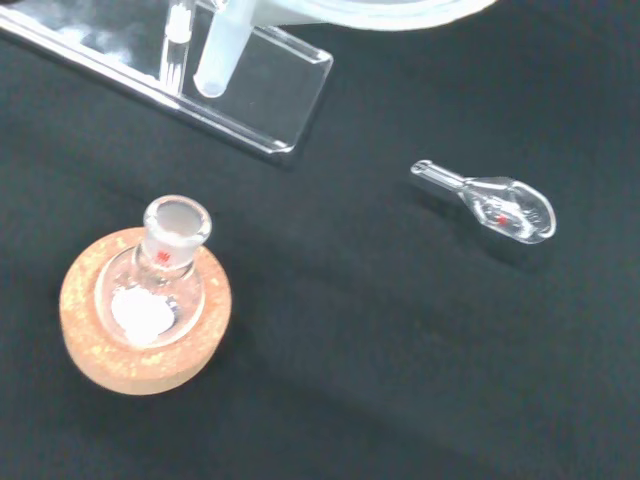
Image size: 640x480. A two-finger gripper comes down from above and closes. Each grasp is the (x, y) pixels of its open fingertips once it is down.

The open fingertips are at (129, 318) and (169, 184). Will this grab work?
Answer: Yes

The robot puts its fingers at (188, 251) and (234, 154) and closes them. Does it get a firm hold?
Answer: No

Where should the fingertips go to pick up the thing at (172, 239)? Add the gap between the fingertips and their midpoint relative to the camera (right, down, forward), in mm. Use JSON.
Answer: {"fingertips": [[93, 231], [242, 242]], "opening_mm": 66, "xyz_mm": [-70, -2, 280]}

